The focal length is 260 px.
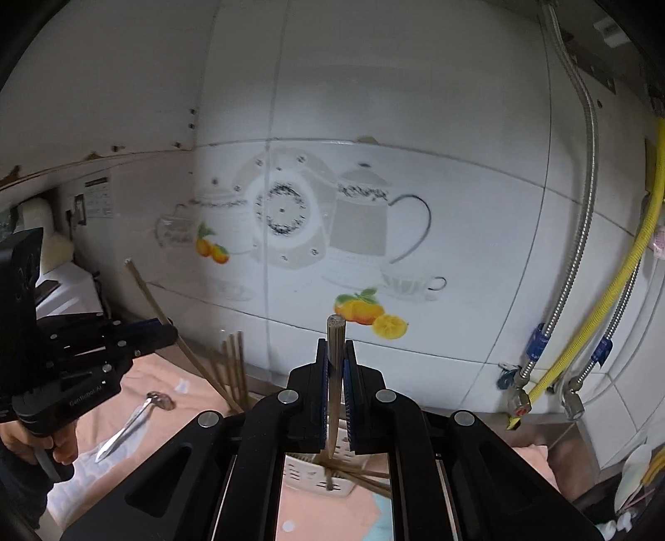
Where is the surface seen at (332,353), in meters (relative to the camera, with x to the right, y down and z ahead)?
(0.000, 0.030, 0.109)

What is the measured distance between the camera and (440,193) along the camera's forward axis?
243 millimetres

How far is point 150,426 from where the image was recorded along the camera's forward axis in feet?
1.16

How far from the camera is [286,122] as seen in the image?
250mm

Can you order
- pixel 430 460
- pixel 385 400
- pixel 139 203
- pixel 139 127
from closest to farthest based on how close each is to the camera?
pixel 430 460 → pixel 385 400 → pixel 139 127 → pixel 139 203

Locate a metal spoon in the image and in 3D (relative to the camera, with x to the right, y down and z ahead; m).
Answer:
(133, 420), at (-0.402, 0.279, 0.343)

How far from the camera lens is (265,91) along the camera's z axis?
238 millimetres

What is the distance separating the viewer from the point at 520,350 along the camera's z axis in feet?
0.94

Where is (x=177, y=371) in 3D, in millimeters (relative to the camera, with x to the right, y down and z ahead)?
(-339, 194, 466)

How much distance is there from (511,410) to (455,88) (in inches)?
15.83

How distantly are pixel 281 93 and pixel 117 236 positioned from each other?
0.46 metres

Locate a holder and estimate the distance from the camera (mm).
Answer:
(320, 478), 268 mm

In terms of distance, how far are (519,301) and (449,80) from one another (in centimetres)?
27.5

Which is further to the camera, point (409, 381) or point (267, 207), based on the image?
point (409, 381)

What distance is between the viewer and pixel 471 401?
0.34 metres

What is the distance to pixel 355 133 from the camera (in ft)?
0.79

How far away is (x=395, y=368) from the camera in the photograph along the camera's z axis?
0.35 meters

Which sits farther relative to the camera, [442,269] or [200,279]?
[200,279]

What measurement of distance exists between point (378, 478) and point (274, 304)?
0.890 feet
